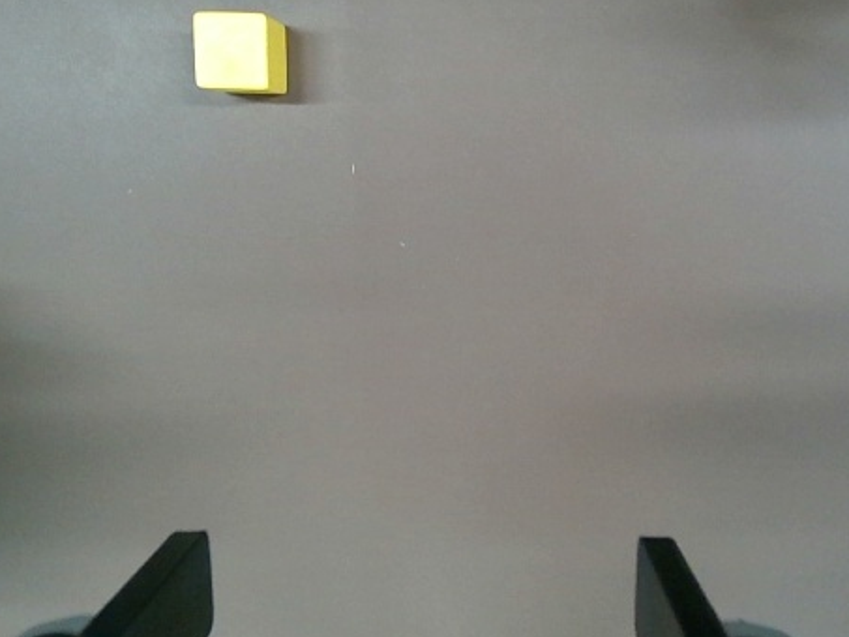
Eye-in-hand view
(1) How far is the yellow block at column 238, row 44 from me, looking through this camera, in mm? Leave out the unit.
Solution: 484
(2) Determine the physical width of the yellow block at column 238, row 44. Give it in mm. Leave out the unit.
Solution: 60
